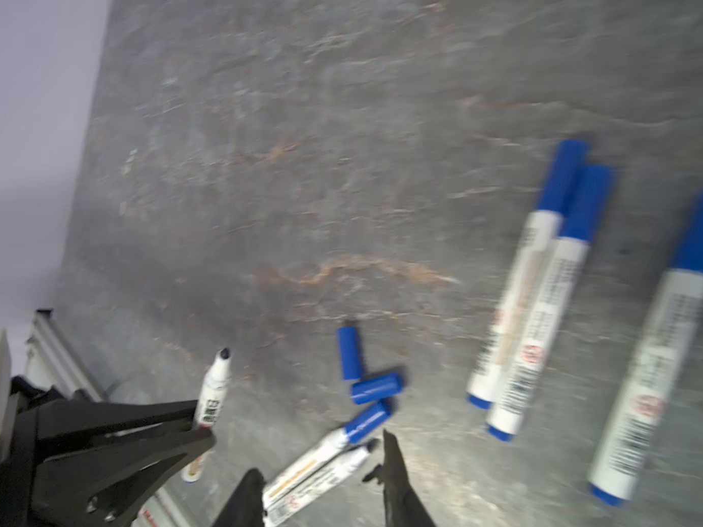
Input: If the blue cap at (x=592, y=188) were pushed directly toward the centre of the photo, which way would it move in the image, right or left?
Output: Left.
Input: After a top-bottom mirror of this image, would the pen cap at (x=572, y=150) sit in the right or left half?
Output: Right.
